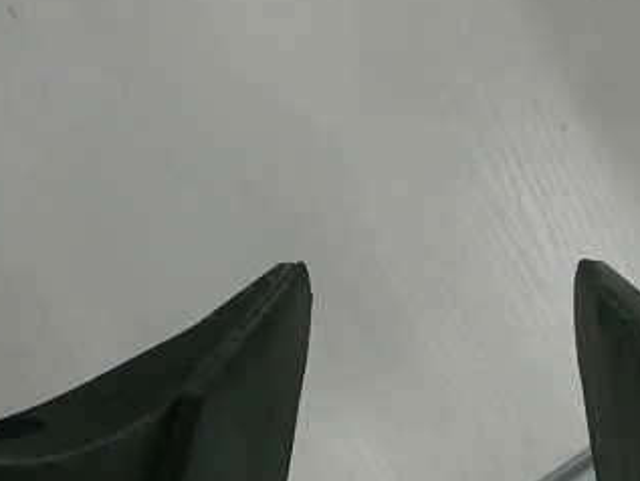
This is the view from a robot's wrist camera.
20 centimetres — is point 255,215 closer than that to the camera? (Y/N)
N
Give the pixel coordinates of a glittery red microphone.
not in the image
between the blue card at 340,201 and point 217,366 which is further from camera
blue card not found
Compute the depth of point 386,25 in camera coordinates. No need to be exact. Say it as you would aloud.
thirty-four centimetres
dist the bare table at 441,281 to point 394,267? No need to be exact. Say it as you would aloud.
two centimetres
